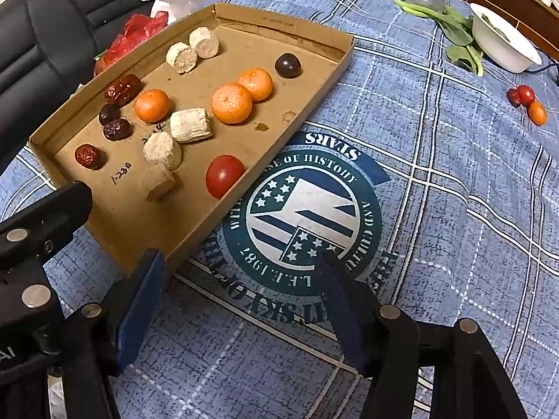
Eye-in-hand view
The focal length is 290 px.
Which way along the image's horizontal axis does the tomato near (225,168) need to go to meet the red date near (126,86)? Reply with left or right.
left
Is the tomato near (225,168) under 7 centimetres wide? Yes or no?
yes
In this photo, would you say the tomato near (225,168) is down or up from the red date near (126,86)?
down
